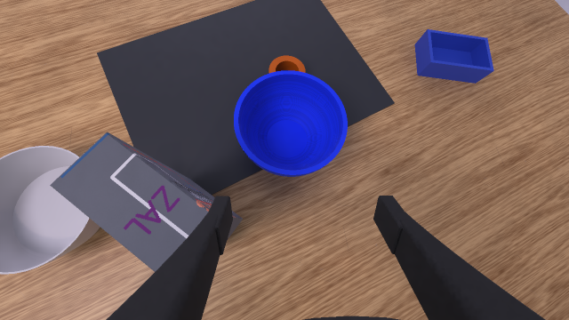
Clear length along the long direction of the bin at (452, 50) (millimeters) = 85
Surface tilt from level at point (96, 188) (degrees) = 0
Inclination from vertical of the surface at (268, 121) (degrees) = 48
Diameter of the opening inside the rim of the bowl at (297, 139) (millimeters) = 111
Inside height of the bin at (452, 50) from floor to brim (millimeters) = 25
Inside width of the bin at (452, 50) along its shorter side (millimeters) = 50
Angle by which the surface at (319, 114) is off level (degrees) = 58
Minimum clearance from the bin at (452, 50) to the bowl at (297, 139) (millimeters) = 172
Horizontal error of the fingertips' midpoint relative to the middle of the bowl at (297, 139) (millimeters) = 99
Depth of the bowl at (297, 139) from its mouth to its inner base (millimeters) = 56
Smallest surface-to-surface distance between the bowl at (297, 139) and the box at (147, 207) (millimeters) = 52
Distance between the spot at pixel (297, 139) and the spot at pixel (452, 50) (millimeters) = 299
